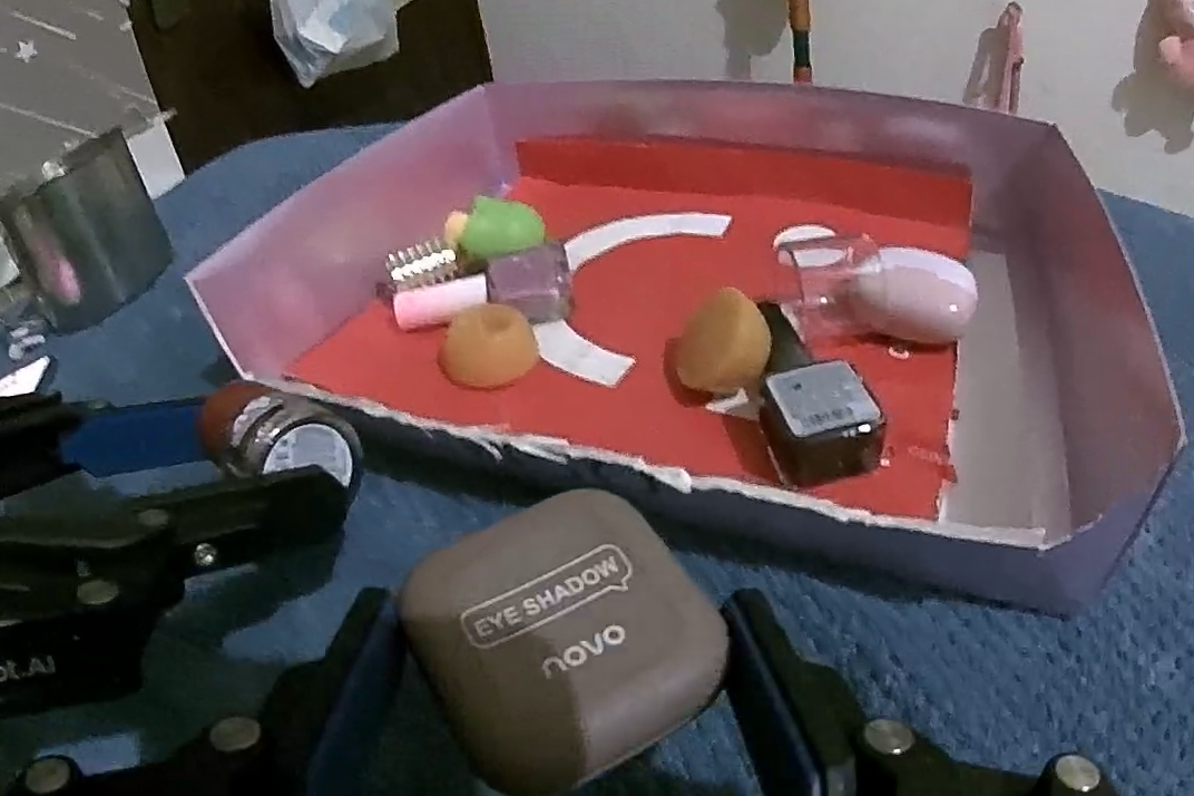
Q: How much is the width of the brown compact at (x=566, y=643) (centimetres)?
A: 4.6 cm.
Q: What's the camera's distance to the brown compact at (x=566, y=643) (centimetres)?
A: 10.4 cm.
